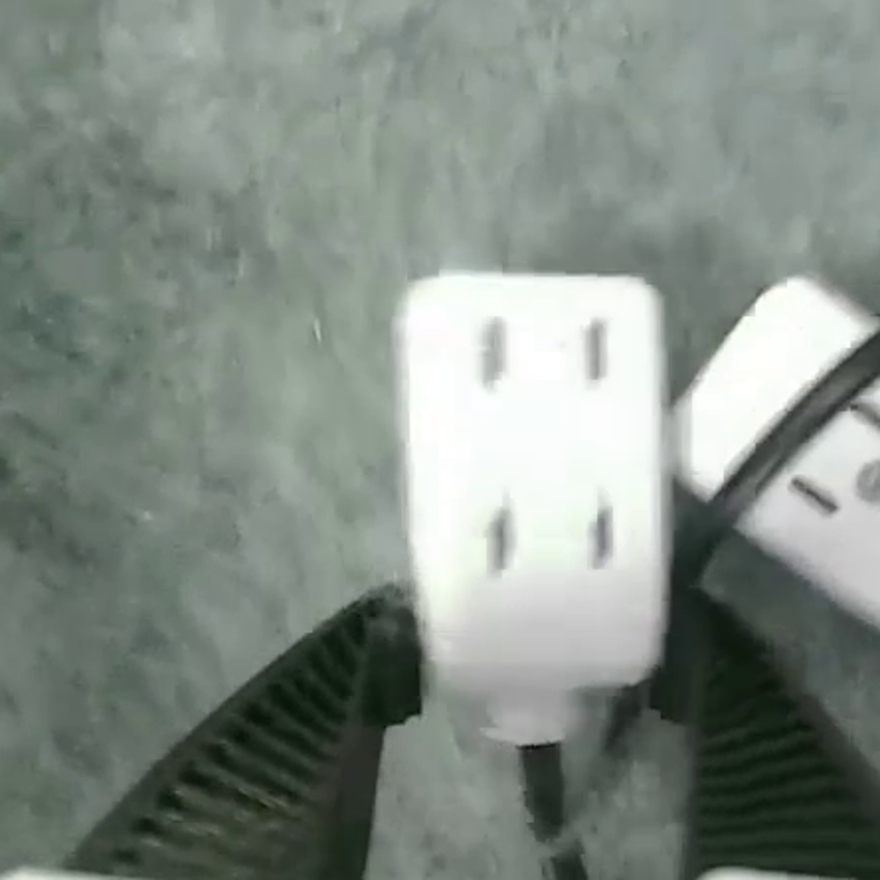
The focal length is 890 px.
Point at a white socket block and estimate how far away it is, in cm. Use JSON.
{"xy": [534, 475], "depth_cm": 10.8}
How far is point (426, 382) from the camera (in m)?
0.110
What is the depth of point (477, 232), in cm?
13.2
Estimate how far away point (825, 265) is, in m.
0.127
